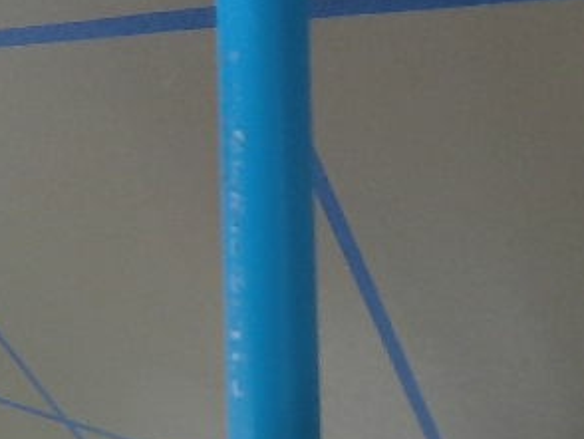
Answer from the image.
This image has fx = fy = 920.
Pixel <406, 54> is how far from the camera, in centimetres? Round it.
approx. 34 centimetres
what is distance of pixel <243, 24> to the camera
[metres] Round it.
approx. 0.14 metres
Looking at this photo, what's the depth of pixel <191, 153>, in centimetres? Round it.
approx. 45 centimetres
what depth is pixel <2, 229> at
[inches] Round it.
approx. 24 inches
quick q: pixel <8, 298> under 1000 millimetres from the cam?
yep
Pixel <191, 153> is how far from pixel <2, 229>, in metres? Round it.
approx. 0.22 metres
